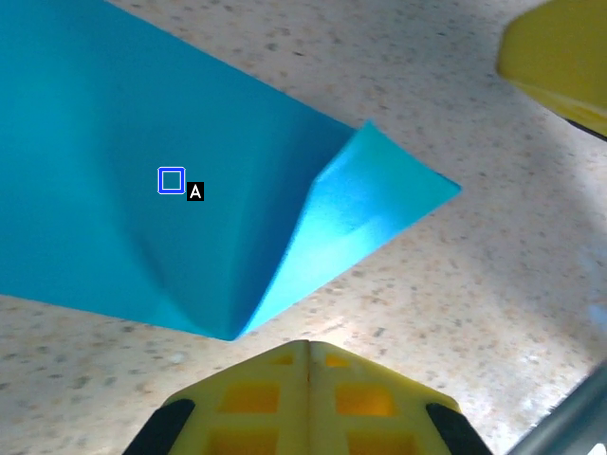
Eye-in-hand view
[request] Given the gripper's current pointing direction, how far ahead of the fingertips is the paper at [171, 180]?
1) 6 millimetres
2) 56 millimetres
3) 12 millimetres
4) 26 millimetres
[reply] 2) 56 millimetres
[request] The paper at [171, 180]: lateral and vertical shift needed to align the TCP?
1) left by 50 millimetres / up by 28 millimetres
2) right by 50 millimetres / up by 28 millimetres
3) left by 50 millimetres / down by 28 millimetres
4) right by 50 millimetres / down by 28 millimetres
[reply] 1) left by 50 millimetres / up by 28 millimetres
